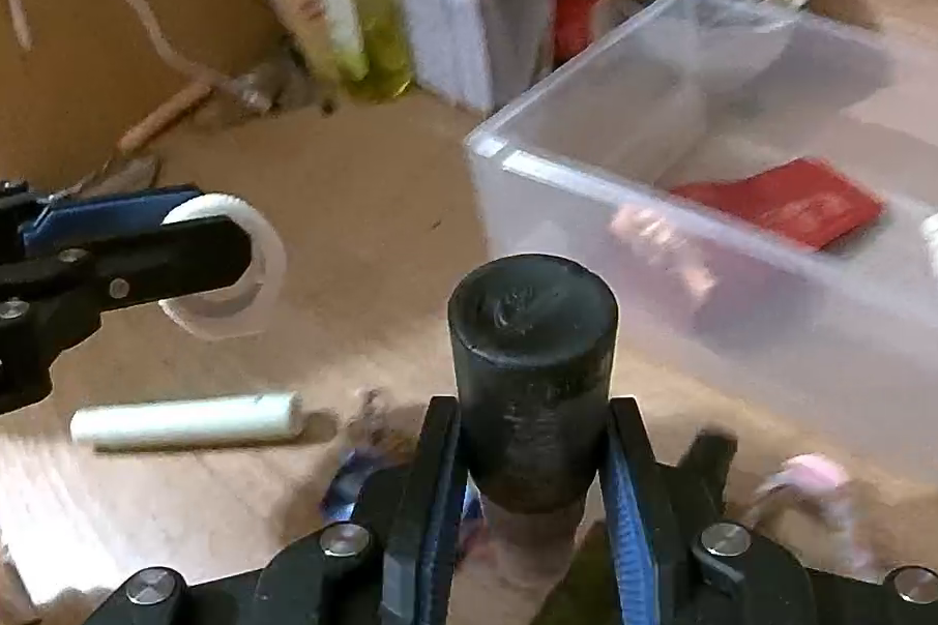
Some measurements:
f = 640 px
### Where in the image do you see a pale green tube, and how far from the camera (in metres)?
(x=186, y=421), 0.214 m

